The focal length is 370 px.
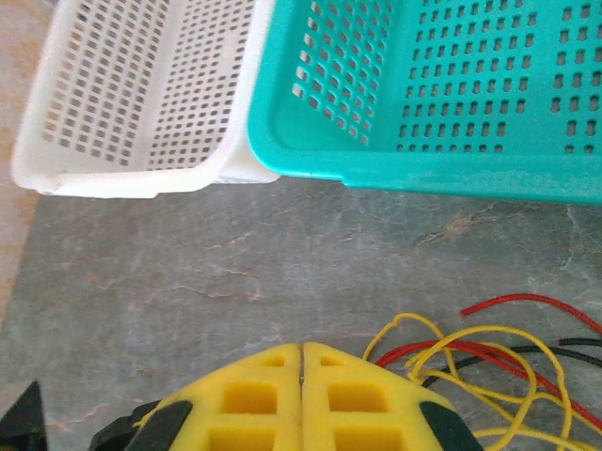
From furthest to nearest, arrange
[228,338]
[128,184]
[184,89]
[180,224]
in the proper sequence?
[184,89], [180,224], [228,338], [128,184]

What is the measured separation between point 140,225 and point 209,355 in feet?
0.533

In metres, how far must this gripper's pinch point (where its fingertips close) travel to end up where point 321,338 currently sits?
0.173

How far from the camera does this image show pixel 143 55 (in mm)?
398

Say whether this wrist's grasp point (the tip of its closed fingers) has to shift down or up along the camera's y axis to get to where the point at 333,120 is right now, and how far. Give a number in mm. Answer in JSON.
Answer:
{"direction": "up", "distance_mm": 99}

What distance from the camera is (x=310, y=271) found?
0.903 feet

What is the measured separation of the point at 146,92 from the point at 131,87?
0.050 feet

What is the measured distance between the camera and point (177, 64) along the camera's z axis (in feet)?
1.330

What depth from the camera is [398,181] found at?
0.146m

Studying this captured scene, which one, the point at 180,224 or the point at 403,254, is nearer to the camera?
the point at 403,254

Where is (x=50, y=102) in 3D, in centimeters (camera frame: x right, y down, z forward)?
(-23.5, -11.1, 33.7)

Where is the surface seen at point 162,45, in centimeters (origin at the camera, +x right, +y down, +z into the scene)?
(-16.2, -20.1, 41.3)

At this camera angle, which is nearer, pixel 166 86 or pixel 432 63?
pixel 432 63

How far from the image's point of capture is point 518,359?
0.195 m

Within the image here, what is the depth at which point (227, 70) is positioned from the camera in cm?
36.2

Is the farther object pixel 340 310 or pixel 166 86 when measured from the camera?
pixel 166 86

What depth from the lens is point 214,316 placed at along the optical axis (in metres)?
0.309

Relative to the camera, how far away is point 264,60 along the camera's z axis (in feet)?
0.648

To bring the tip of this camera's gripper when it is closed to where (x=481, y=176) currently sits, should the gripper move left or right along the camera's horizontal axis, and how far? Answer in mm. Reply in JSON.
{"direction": "right", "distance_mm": 63}

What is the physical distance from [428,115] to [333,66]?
0.076 m

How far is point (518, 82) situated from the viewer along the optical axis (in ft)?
0.752

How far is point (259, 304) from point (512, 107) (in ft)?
0.735

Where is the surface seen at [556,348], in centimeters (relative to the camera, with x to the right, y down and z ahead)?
(13.4, 6.7, 19.3)

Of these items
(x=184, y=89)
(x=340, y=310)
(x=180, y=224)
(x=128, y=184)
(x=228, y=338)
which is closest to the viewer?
(x=128, y=184)

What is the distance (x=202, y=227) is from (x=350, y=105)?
179 mm

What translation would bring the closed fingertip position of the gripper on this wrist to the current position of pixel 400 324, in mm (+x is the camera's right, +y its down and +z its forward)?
(61, 30, 142)

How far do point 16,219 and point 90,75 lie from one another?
0.326 metres
